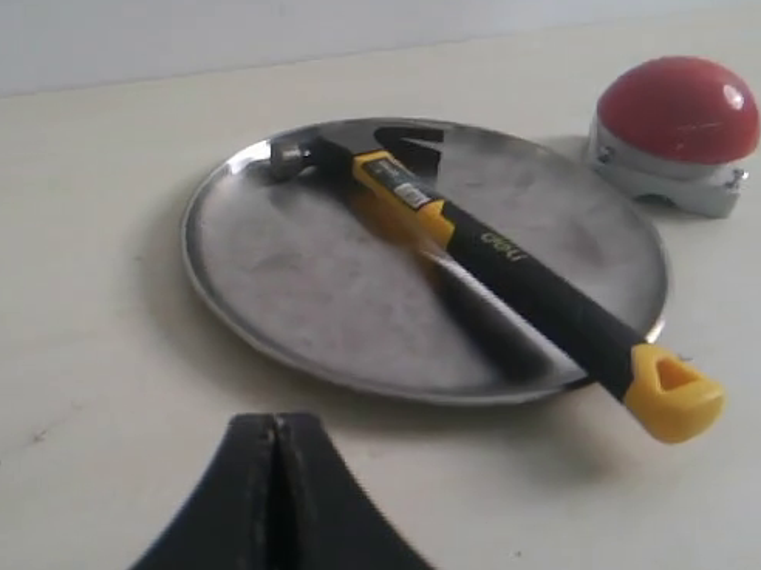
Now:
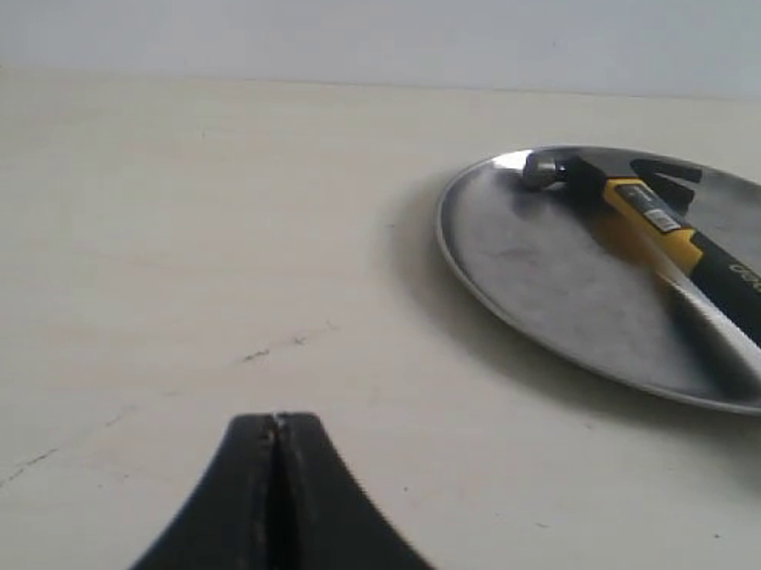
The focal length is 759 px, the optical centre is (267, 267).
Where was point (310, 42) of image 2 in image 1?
[15, 50]
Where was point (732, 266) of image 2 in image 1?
[484, 236]
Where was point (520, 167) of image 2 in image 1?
[267, 157]
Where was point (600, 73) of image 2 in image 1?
[334, 36]
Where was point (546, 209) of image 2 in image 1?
[302, 199]
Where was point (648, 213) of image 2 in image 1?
[397, 190]
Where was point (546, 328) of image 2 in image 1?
[316, 345]
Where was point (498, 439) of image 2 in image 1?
hidden
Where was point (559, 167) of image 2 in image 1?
[304, 152]
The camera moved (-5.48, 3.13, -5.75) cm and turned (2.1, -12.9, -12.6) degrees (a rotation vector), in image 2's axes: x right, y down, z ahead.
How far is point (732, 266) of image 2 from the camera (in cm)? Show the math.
In image 1: (484, 236)
Lens distortion: small
Corrected for the turn = (484, 236) rotated by (-2.1, 12.9, 12.6) degrees = (682, 335)
Parallax in y = 335 - 266 = 69 px
Pixels from centre = 335 - 267 = 68 px
Depth = (focal length · move down - pixels from centre · move ahead) / parallax = (759 · 3.13 - 68 · (-5.75)) / 69 = (2375.67 - (-391)) / 69 = 2766.67 / 69 = 40.1 cm
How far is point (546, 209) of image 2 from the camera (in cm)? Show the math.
In image 1: (302, 199)
Lens distortion: small
Corrected for the turn = (302, 199) rotated by (-2.1, 12.9, 12.6) degrees = (488, 254)
Parallax in x = 488 - 546 = -58 px
Pixels from centre = 488 - 267 = 221 px
Depth = (focal length · move right - pixels from centre · move ahead) / parallax = (759 · (-5.48) - 221 · (-5.75)) / (-58) = (-4159.32 - (-1270.75)) / (-58) = -2888.57 / (-58) = 49.8 cm
